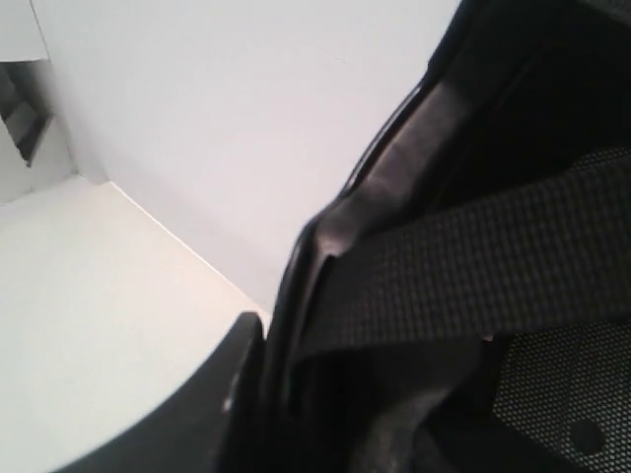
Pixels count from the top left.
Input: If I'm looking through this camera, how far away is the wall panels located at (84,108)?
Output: About 1692 mm from the camera.
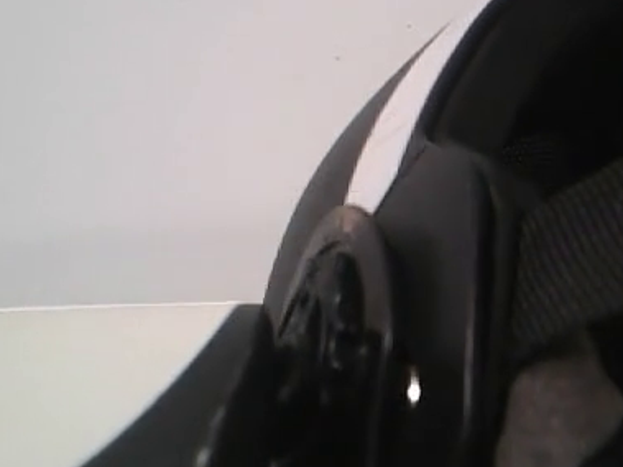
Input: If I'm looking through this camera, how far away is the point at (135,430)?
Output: About 87 mm from the camera.
